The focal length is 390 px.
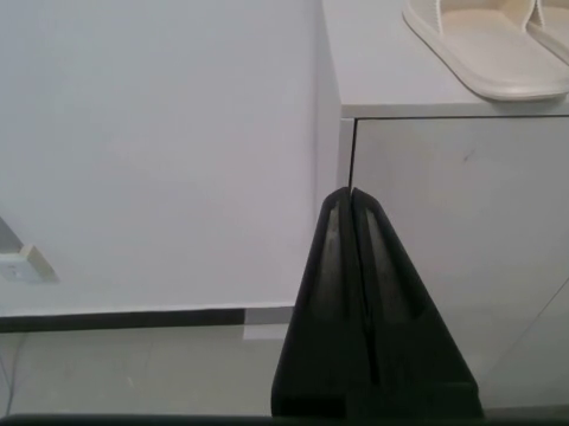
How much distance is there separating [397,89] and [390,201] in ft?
0.252

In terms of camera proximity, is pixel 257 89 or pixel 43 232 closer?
pixel 257 89

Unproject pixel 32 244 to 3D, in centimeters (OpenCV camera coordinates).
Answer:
(-40.4, 5.1, 65.6)

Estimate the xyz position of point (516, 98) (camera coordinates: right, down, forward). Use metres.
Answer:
(0.125, -0.062, 0.200)

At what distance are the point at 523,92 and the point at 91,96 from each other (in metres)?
0.461

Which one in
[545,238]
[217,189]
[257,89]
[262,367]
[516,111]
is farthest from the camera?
[262,367]

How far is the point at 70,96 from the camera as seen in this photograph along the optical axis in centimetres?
48.2

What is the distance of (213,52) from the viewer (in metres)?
0.445

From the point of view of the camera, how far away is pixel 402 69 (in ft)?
0.752

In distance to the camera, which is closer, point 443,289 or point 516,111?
point 516,111

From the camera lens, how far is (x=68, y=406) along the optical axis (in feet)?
2.428

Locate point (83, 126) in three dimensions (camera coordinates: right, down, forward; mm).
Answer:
(-251, -109, 508)

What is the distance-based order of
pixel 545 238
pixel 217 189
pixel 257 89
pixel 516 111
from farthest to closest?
pixel 217 189 > pixel 257 89 > pixel 545 238 > pixel 516 111

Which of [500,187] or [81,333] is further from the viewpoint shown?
[81,333]

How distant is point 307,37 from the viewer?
0.427 metres

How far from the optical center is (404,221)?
273mm

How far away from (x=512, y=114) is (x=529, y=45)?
53 millimetres

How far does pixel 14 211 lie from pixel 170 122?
11.60 inches

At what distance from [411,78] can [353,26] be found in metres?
0.086

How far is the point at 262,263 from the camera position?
695 mm

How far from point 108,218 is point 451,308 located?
1.660ft

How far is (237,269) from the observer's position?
70.8 centimetres

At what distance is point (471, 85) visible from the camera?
20.9 centimetres
